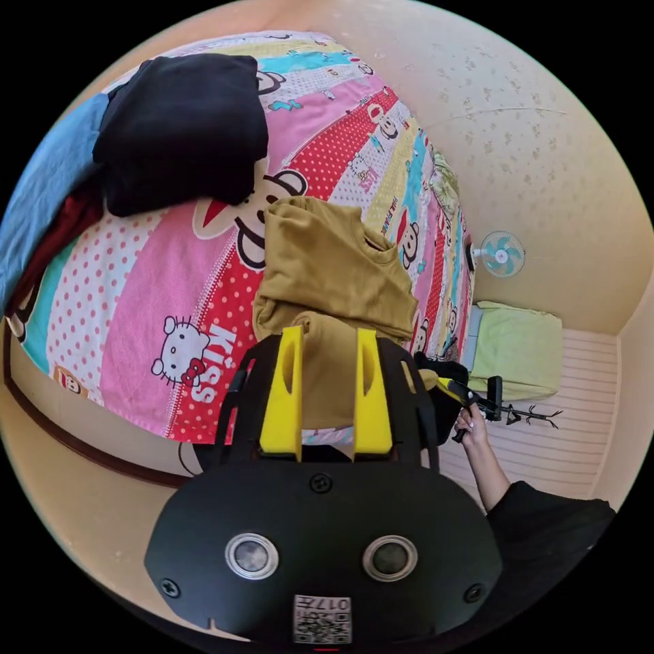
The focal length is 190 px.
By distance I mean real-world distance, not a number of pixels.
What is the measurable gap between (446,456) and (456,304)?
7.267 feet

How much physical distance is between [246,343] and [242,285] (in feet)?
0.286

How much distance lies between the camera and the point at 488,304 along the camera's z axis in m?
1.925

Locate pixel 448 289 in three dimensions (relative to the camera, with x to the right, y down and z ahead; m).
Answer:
(0.626, -0.230, 0.893)

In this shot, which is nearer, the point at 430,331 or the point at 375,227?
the point at 375,227

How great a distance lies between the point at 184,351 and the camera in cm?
21.0

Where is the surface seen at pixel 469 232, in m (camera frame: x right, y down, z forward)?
(1.236, -0.893, 1.299)

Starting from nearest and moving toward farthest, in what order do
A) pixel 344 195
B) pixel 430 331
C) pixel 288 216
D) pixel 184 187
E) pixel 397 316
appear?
1. pixel 184 187
2. pixel 288 216
3. pixel 344 195
4. pixel 397 316
5. pixel 430 331

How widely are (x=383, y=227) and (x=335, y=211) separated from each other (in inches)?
8.32

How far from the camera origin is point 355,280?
0.388 meters

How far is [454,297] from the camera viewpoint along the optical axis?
0.987m

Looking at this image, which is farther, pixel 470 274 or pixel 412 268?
pixel 470 274

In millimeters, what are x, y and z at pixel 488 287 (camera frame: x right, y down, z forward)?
(1869, -537, 1775)

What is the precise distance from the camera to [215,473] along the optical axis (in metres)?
0.045

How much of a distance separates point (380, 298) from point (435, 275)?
498 mm

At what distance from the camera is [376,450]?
0.201ft

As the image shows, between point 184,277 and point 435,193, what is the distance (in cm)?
118.4

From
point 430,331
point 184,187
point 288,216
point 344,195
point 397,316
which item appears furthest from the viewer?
point 430,331

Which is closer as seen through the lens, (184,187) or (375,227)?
(184,187)

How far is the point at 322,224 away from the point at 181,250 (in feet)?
0.744

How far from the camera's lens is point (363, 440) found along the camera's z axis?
0.210 ft

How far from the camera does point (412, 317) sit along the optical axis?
0.587m

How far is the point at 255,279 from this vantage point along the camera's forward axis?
0.277 metres
